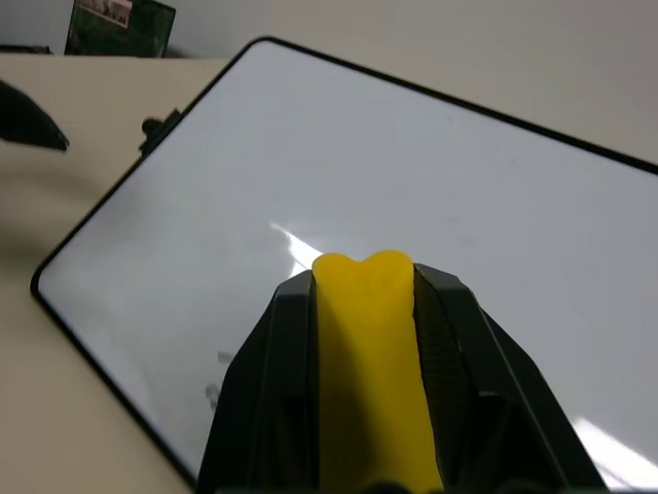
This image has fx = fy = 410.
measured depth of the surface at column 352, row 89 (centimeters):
21.1
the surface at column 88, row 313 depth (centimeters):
19.4
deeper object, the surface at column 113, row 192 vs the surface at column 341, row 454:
surface at column 113, row 192
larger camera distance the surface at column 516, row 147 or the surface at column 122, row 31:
surface at column 122, row 31
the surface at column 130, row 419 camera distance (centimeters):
16.6
